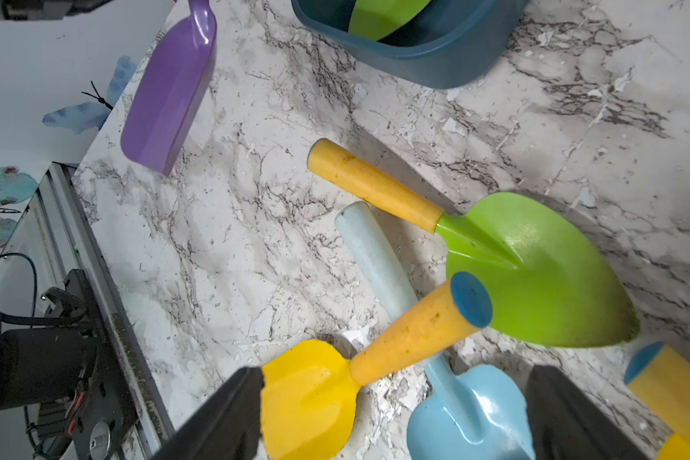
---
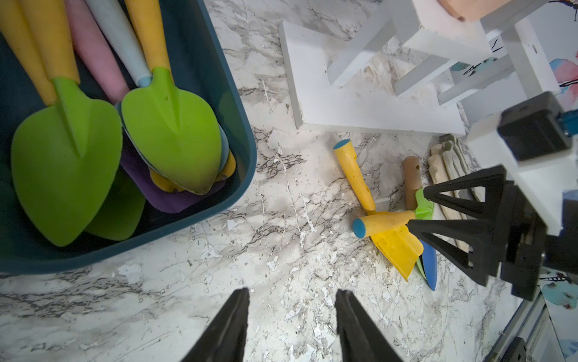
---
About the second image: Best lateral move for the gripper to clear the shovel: right.
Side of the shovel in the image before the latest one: right.
